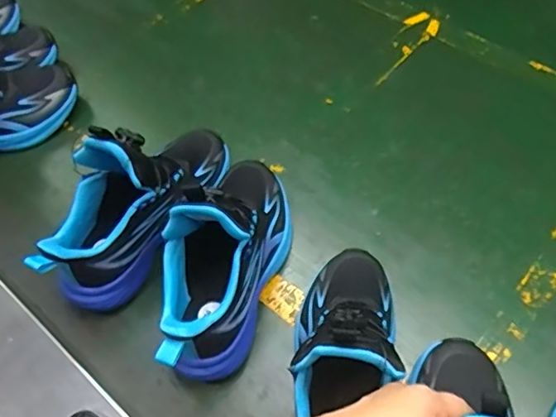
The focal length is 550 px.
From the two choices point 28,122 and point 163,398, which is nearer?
point 163,398

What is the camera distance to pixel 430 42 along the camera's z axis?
73.4 cm

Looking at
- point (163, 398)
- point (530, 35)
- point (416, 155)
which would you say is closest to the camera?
point (163, 398)

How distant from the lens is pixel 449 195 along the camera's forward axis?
598 mm

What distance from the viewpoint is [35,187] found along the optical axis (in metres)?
0.671

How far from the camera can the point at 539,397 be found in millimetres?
482

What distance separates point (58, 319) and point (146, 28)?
1.439 ft

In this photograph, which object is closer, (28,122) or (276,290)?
(276,290)

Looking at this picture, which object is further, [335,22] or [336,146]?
[335,22]

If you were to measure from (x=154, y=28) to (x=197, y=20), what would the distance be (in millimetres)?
64

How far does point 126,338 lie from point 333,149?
311 mm

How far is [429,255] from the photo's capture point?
560 millimetres

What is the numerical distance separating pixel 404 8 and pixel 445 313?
0.463 m

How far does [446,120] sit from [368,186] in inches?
5.30

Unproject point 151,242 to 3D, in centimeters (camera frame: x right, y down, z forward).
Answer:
(-12.4, 3.3, 53.8)

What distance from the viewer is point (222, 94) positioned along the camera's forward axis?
28.19 inches

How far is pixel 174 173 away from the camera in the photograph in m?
0.549

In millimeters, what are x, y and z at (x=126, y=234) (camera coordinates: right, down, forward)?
(-140, 24, 503)

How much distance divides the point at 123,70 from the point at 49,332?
1.208ft

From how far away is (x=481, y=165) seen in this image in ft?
2.024

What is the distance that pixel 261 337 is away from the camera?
538 millimetres

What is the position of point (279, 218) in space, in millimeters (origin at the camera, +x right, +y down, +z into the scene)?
(1, 10, 555)

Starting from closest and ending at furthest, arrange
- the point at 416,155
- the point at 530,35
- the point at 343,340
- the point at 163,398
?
the point at 343,340, the point at 163,398, the point at 416,155, the point at 530,35
